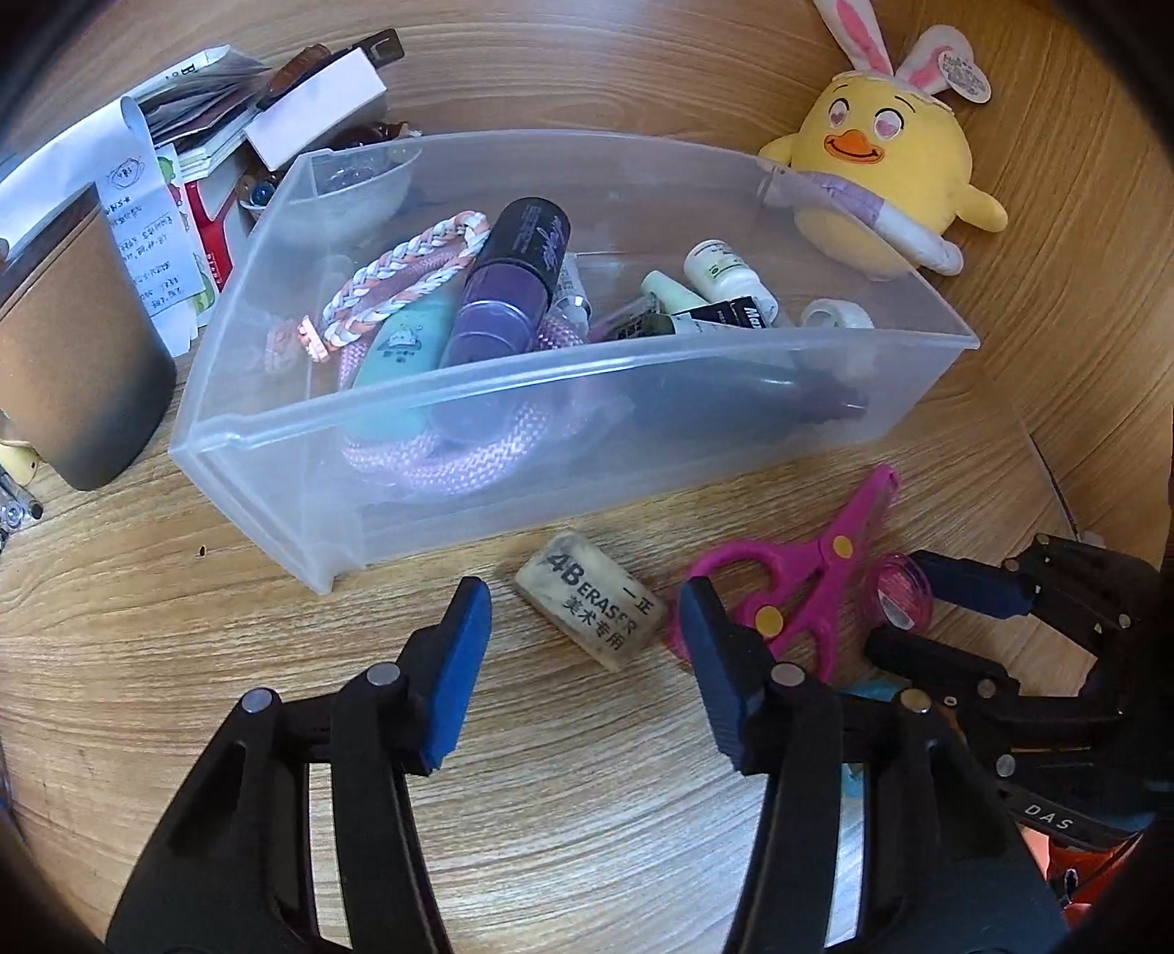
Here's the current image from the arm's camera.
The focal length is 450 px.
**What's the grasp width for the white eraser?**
0.025 m.

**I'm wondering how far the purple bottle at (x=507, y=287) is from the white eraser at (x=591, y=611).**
0.090 m.

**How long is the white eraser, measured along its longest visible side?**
0.042 m.

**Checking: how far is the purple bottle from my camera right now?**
0.106 m.

